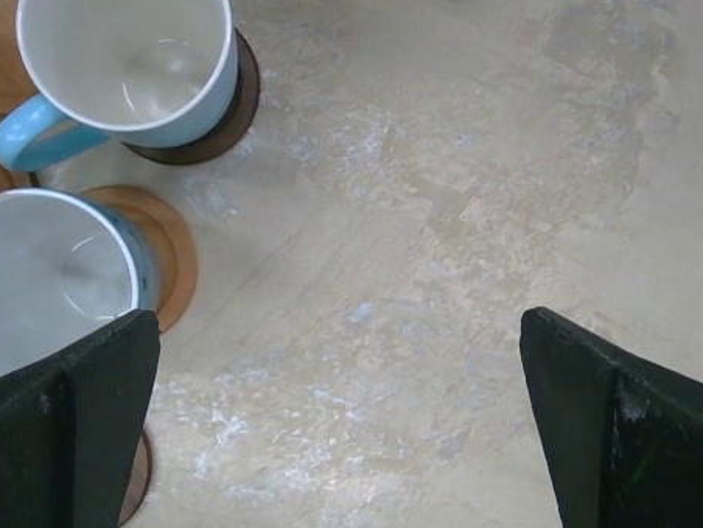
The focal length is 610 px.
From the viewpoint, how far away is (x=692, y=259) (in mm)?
381

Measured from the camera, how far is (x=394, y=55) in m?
0.357

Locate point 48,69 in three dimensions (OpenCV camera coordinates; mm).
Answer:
(-123, -79, 244)

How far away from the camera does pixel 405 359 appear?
1.192 ft

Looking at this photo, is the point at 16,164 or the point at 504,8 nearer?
the point at 16,164

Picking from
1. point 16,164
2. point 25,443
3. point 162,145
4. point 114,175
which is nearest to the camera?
point 25,443

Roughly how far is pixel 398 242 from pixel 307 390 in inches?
4.00

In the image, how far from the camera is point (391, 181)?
14.13 inches

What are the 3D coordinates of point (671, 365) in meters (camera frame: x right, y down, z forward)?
(0.199, 0.063, 0.382)

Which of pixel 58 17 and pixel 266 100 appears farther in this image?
pixel 266 100

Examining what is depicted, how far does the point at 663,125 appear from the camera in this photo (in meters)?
0.376

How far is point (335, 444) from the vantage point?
0.361 metres

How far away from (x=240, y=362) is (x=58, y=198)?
15.3cm

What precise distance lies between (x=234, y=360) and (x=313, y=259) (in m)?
0.074

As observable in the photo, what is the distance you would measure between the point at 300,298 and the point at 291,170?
0.074m

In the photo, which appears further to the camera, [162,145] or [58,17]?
[162,145]

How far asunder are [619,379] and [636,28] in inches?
13.59

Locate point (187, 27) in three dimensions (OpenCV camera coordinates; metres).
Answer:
(-0.086, -0.123, 0.314)

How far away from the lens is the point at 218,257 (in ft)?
1.146

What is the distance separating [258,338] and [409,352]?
0.089m

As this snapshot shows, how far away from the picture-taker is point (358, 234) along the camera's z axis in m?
0.358

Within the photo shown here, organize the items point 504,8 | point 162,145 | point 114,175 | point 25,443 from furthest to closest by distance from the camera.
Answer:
1. point 504,8
2. point 114,175
3. point 162,145
4. point 25,443

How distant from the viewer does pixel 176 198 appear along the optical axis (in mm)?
346
